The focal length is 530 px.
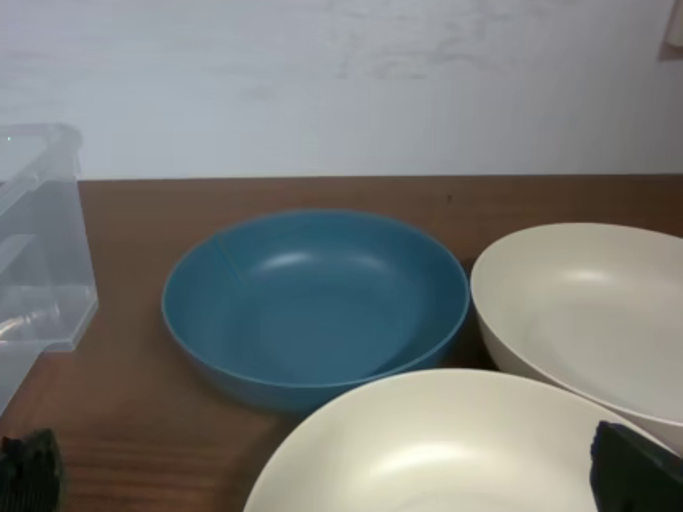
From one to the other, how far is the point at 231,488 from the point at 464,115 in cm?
46.4

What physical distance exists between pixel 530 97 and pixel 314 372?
0.408 m

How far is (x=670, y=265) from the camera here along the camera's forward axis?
386 millimetres

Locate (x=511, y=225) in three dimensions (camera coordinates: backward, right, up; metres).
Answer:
(-0.514, 0.163, 0.029)

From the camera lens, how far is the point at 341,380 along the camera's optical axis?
0.336 metres

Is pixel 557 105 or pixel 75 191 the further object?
pixel 557 105

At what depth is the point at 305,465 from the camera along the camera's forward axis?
0.810 feet

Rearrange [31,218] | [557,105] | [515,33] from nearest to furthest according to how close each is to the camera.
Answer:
[31,218] < [515,33] < [557,105]

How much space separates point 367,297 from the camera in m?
0.411

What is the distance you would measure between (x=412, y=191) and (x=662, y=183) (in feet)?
0.915

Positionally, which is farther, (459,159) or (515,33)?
(459,159)

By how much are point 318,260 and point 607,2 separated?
15.35 inches

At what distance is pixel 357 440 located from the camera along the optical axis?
26.7cm

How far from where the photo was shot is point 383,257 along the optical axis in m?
0.426

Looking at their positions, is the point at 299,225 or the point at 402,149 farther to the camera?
the point at 402,149

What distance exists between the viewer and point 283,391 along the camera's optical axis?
0.280 metres

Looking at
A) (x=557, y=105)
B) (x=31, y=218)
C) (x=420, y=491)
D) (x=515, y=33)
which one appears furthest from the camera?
(x=557, y=105)

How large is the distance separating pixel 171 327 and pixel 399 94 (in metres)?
0.378

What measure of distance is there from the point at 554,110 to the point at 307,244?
335 mm

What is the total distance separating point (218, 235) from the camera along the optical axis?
40.4 cm

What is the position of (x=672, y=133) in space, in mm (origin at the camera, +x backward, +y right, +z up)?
(-599, 366, 136)

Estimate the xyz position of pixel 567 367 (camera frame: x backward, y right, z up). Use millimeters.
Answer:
(-348, 147, -73)

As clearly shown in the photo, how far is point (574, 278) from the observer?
40.8cm
